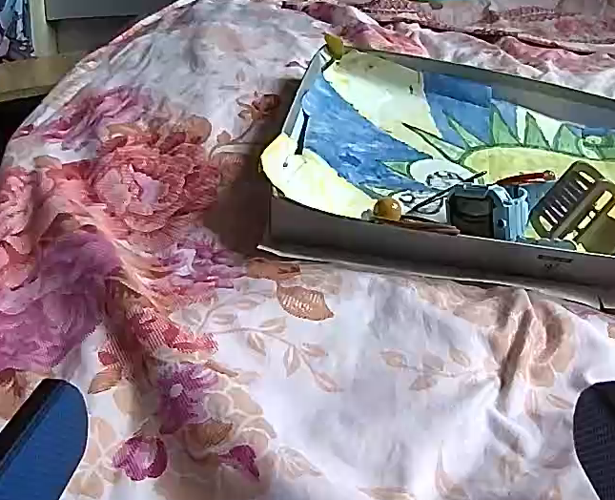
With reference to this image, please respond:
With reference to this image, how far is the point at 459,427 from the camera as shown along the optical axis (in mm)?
259

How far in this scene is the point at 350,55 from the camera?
20.83 inches

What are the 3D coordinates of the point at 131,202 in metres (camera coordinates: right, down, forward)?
(-0.128, -0.033, 0.412)

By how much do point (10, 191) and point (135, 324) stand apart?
0.704ft

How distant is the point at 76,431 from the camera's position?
10.6 cm

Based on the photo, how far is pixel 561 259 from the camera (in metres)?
0.340

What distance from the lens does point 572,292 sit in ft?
1.148

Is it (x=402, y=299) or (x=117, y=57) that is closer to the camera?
(x=402, y=299)

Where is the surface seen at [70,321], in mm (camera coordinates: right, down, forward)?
(-124, 38, 288)

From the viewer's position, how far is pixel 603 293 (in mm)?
352

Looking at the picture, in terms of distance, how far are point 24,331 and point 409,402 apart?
0.201 meters

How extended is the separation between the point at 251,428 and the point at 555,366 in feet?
0.568

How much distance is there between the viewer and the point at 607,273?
1.124 ft

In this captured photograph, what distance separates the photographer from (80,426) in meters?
0.107

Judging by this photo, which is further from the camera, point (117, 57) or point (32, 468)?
point (117, 57)

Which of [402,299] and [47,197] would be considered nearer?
[402,299]
